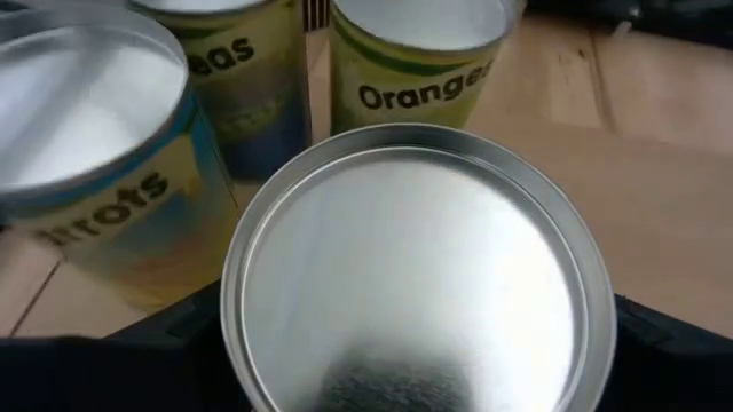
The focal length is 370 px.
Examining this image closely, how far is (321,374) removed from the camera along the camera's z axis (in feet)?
0.22

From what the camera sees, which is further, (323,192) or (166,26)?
(166,26)

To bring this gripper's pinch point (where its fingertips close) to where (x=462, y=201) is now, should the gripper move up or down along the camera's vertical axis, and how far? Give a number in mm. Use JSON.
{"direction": "up", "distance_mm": 21}

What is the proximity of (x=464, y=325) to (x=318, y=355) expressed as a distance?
2.9cm

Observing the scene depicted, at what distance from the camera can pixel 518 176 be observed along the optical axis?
0.09 metres

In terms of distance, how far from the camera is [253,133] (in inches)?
6.51

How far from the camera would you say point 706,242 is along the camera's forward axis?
8.06 inches

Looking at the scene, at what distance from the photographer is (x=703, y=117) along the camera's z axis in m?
0.33

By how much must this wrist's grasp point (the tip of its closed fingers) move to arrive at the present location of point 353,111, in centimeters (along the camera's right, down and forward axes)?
(-1.6, -5.8, 3.8)

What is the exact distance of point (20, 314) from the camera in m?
0.15

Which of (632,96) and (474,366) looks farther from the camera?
(632,96)

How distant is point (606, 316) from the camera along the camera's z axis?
6.9cm

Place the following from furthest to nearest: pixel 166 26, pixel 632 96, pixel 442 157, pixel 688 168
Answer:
pixel 632 96 → pixel 688 168 → pixel 166 26 → pixel 442 157

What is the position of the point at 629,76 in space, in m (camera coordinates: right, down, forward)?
(0.244, -0.126, 0.344)

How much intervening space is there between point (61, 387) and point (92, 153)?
0.07 m

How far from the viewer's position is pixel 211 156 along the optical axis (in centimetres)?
12.1

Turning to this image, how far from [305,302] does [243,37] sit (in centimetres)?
9.8

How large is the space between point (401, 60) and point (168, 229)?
91 millimetres

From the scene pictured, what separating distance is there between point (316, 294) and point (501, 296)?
3.8cm

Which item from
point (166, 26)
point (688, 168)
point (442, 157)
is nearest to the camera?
point (442, 157)

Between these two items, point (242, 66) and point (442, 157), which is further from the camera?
point (242, 66)

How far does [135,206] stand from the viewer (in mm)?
99

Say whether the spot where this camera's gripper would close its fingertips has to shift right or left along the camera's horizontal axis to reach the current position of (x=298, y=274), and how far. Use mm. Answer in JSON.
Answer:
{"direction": "left", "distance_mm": 25}

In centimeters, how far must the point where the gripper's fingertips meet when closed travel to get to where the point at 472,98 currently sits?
7.7

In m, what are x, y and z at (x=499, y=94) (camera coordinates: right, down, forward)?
(0.111, -0.098, 0.314)

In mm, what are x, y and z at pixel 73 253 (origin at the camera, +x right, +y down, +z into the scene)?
(-86, 13, 107)

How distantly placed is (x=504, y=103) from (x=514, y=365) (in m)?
0.28
